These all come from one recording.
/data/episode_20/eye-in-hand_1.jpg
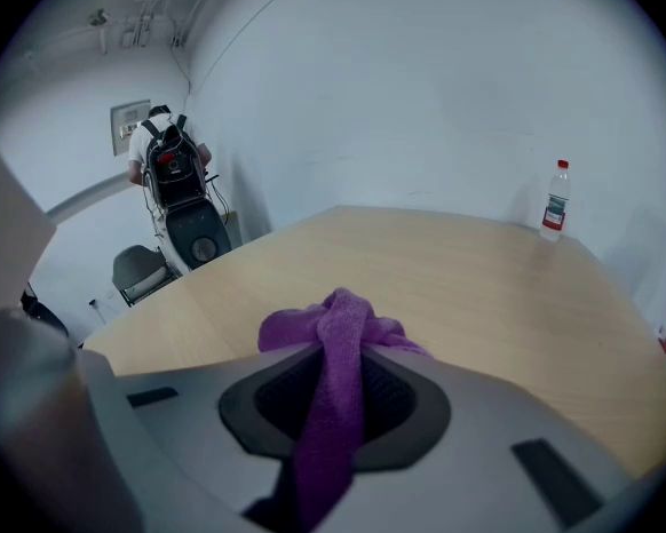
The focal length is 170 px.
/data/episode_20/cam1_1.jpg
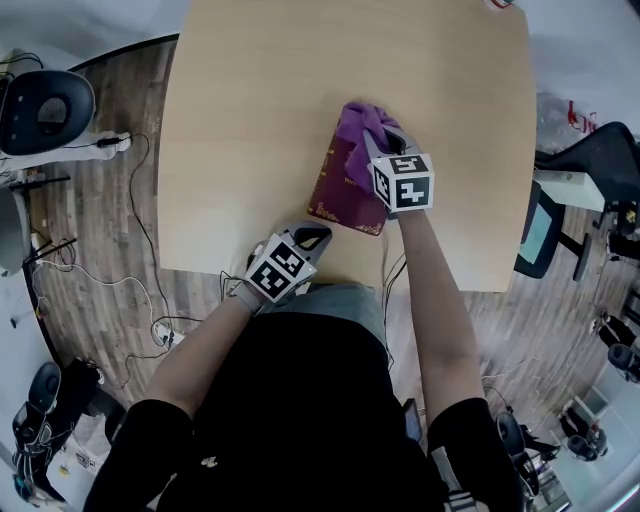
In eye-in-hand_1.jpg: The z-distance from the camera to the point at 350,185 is 74.3 cm.
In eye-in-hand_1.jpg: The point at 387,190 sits 66.1 cm from the camera.
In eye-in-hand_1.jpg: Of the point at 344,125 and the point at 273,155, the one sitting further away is the point at 273,155.
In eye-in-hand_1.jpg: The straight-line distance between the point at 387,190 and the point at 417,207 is 14.3 cm.
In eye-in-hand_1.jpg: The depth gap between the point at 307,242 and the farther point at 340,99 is 9.6 cm.
